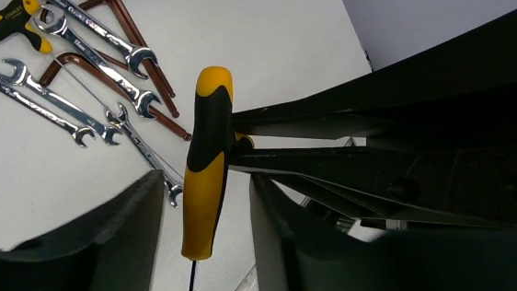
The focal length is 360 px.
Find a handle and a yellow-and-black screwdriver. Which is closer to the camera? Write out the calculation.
Handle: pixel (207, 164), depth: about 13.3 cm
Yellow-and-black screwdriver: pixel (11, 20), depth: about 32.3 cm
Depths: 13.3 < 32.3
Answer: handle
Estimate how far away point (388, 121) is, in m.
0.13
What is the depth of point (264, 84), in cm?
52.5
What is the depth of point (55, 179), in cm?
35.6
